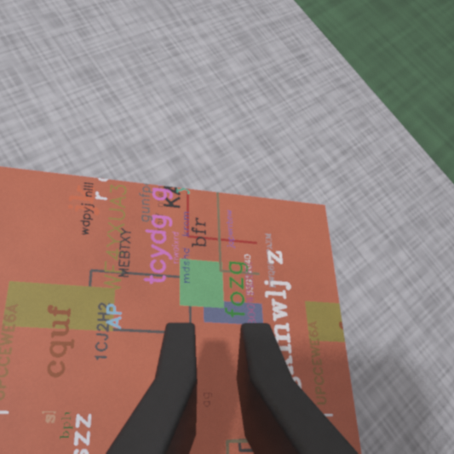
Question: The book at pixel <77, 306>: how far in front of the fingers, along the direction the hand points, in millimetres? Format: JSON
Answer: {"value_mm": 29}

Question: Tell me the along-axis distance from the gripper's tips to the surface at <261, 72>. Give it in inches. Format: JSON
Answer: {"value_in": 5.9}

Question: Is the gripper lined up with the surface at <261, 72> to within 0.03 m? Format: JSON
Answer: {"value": false}

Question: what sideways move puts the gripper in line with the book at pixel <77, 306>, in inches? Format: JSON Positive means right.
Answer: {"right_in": -1.8}

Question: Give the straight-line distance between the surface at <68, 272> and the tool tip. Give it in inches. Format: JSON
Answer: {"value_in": 2.4}

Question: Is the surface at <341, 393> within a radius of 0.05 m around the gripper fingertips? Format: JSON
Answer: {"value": false}

